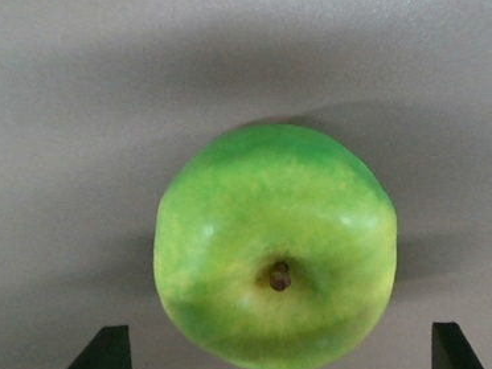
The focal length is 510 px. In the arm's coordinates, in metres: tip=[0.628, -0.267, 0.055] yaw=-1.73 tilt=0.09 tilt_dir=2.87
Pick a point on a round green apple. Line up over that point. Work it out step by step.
Round green apple: pixel (275, 245)
Spot straight below the gripper: (281, 333)
Error right in the picture: about 0.000 m
Error up in the picture: about 0.033 m
Picture right, in the arm's axes = (cos(yaw), sin(yaw)) = (cos(-1.73), sin(-1.73)) = (-0.159, -0.987)
Picture up, in the arm's axes = (-sin(yaw), cos(yaw)) = (0.987, -0.159)
Move = error right * picture right + error up * picture up = 0.000 * (-0.159, -0.987) + 0.033 * (0.987, -0.159) = (0.033, -0.005) m
Target = tip + move = (0.628, -0.267) + (0.033, -0.005) = (0.661, -0.272) m
Length of the move = sqrt(0.033^2 + (-0.005)^2) = 0.033 m
Lined up to begin with (within 0.02 m)? 0.033 >= 0.02, so no
